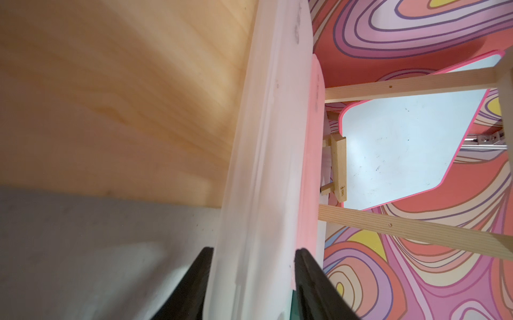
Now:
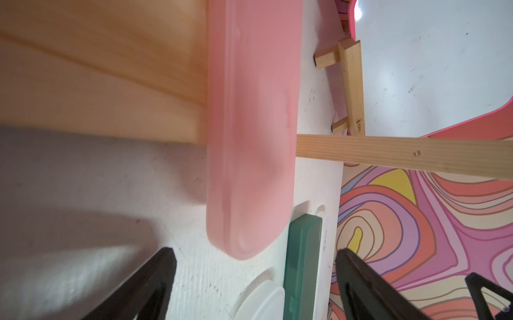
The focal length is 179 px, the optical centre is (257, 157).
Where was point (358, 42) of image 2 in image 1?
[345, 137]
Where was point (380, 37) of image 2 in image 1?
[357, 135]
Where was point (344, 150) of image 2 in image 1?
[346, 216]
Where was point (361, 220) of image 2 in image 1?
[342, 275]
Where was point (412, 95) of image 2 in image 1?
[378, 172]
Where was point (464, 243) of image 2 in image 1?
[427, 300]
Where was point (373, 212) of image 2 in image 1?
[352, 268]
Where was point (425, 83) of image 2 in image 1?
[386, 165]
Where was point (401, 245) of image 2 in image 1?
[377, 301]
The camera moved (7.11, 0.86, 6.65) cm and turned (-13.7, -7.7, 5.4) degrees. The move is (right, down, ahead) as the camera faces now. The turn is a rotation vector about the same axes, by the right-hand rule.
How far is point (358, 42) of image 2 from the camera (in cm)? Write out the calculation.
In image 1: (345, 137)
Lens distortion: small, but non-square pixels can throw off triangulation
Estimated depth ~ 22.4 cm
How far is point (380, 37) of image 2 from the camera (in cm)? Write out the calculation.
In image 1: (357, 135)
Lens distortion: small, but non-square pixels can throw off triangulation
Estimated depth ~ 23.8 cm
